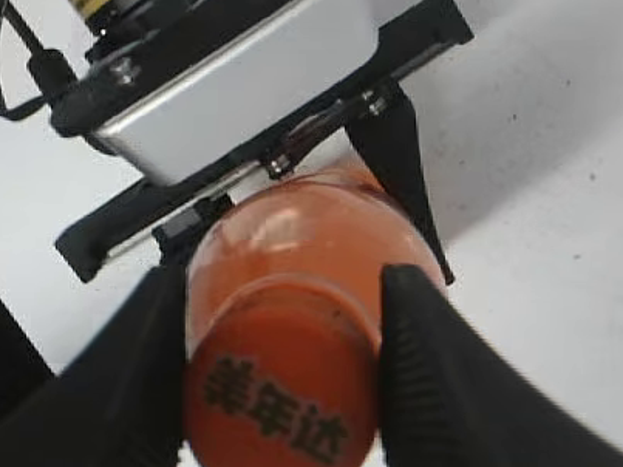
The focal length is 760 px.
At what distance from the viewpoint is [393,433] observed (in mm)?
109

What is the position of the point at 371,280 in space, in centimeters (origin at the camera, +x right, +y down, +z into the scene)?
(1.1, 0.9, 14.1)

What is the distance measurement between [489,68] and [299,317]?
259mm

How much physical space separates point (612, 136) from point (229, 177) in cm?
17.8

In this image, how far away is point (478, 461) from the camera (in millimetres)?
72

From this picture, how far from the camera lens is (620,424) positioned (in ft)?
1.132

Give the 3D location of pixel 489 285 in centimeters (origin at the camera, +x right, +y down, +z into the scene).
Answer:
(8.0, 2.3, 34.7)

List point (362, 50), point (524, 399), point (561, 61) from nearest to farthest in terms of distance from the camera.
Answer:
point (524, 399) → point (362, 50) → point (561, 61)

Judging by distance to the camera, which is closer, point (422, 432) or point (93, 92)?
point (422, 432)

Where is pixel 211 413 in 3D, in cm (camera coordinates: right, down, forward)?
(-1.4, 2.5, 10.8)

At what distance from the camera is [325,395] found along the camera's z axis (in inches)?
4.24

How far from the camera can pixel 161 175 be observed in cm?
18.0

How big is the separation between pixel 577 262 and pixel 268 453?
0.263m

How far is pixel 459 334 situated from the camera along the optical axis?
0.315 ft

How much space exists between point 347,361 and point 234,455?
0.020 metres

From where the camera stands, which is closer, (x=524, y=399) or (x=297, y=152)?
(x=524, y=399)

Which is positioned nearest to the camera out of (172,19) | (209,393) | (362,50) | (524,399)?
(524,399)

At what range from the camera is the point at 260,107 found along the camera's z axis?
6.91 inches

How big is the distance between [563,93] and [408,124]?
11.4cm

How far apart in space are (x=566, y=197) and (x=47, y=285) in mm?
250

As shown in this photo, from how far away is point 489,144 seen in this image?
13.44 inches

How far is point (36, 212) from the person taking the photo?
375 millimetres

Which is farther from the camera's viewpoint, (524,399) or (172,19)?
(172,19)
